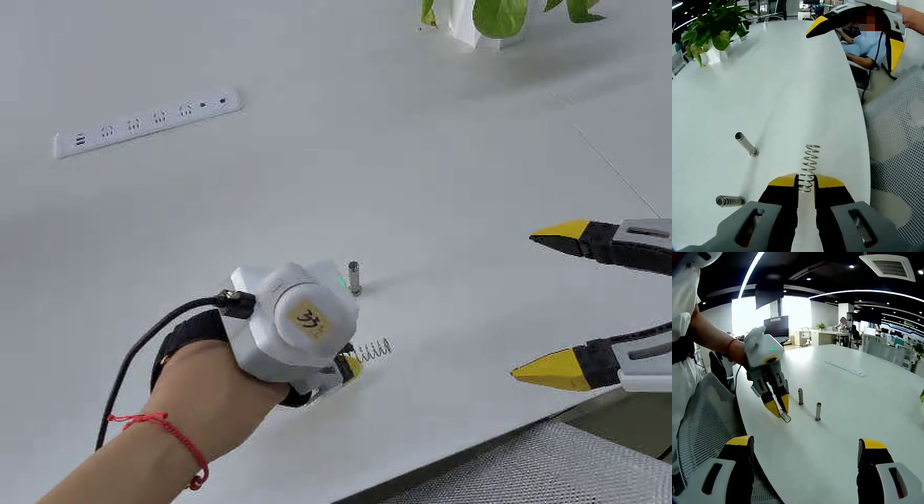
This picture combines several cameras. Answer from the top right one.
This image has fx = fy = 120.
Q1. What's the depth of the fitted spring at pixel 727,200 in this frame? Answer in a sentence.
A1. The camera is separated from the fitted spring at pixel 727,200 by 9.9 centimetres.

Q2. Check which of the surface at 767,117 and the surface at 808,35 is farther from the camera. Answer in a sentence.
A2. Between the surface at 767,117 and the surface at 808,35, the more distant from the lens is the surface at 767,117.

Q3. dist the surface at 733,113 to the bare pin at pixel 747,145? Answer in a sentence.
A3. The real-world distance between the surface at 733,113 and the bare pin at pixel 747,145 is approximately 11.6 centimetres.

